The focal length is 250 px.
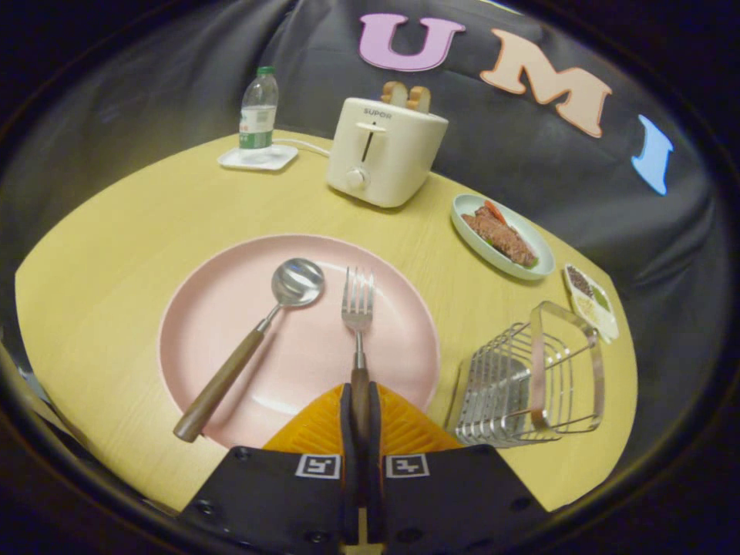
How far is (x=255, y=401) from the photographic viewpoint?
0.472 feet

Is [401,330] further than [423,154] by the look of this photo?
No

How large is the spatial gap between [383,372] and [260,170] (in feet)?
1.33

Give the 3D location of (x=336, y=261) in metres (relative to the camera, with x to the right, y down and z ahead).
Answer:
(-0.032, -0.018, 0.243)

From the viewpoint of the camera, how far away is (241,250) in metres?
0.20

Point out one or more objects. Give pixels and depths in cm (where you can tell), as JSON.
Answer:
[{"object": "pink plate", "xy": [212, 339], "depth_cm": 16.3}, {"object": "wire cutlery holder", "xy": [528, 378]}, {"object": "fork", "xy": [358, 308], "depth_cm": 21.4}, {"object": "water bottle", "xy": [259, 116]}, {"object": "cream toaster", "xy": [382, 150], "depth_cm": 27.7}, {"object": "spoon", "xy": [250, 347], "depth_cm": 15.1}]

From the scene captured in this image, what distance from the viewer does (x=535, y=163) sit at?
0.47 meters

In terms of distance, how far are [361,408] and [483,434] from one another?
9.0 cm

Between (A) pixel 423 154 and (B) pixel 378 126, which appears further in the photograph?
(A) pixel 423 154

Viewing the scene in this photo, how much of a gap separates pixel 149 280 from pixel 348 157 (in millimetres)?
298

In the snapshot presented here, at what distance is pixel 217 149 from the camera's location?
16.47 inches

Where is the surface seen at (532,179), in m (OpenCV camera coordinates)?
(0.418, -0.295, 0.505)

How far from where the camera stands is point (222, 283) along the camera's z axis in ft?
0.63

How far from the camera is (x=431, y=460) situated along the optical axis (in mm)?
58

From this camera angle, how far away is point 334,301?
221mm

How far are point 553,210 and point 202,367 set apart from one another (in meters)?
0.78

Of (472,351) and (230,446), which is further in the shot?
(472,351)

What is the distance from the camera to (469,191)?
513mm
